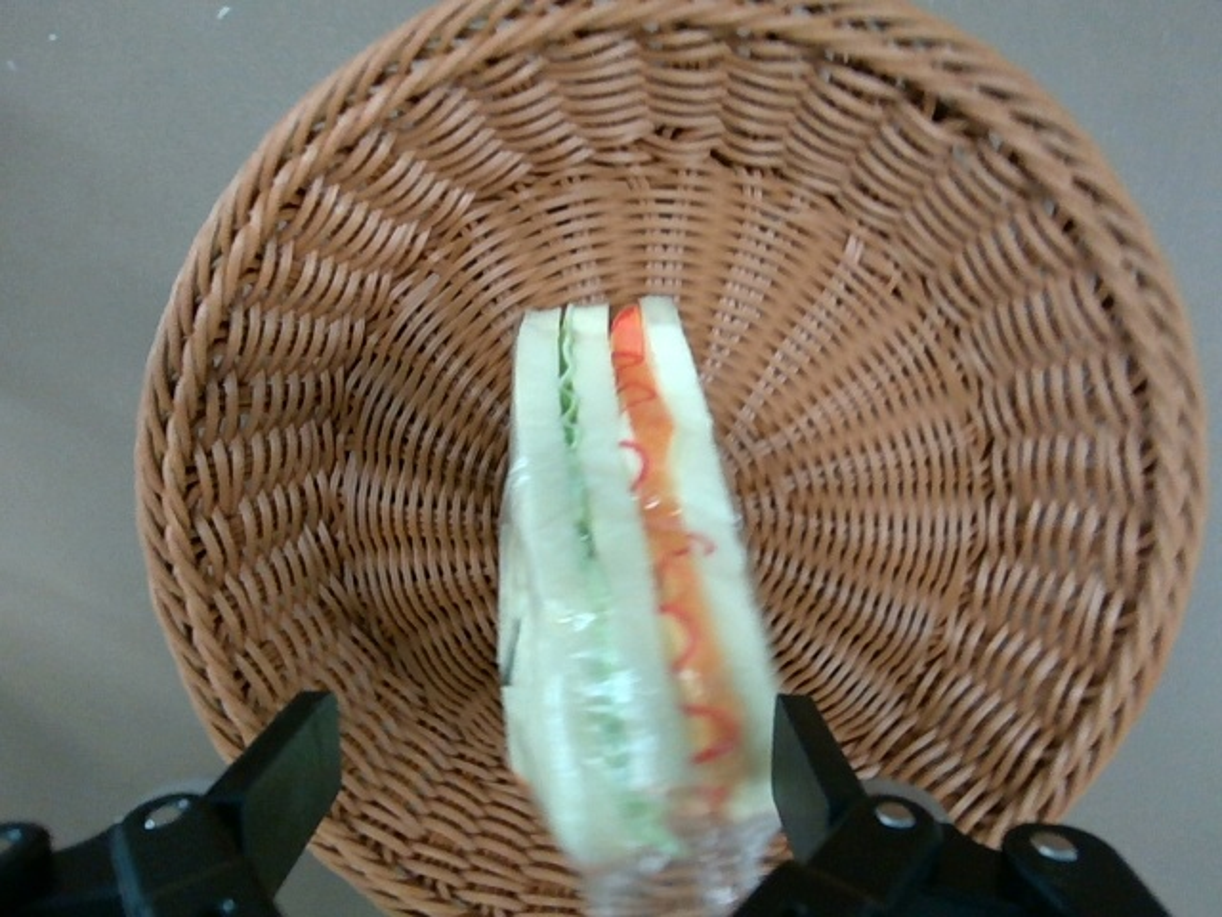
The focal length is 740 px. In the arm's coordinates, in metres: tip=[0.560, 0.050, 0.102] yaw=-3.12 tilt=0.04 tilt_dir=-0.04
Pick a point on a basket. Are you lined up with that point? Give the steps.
Basket: pixel (923, 287)
Where the gripper would land: (561, 705)
Error right in the picture ≈ 0.107 m
Error up in the picture ≈ 0.096 m
Picture right, in the arm's axes = (cos(yaw), sin(yaw)) = (cos(-3.12), sin(-3.12)) = (-1.000, -0.022)
Picture up, in the arm's axes = (-sin(yaw), cos(yaw)) = (0.022, -1.000)
Move = error right × picture right + error up × picture up = 0.107 × (-1.000, -0.022) + 0.096 × (0.022, -1.000) = (-0.105, -0.098) m
New position = tip + move = (0.560, 0.050) + (-0.105, -0.098) = (0.455, -0.048) m
Distance to move = √((-0.105)² + (-0.098)²) = 0.144 m
Lined up (within 0.02 m)? 0.144 ≥ 0.02, so no
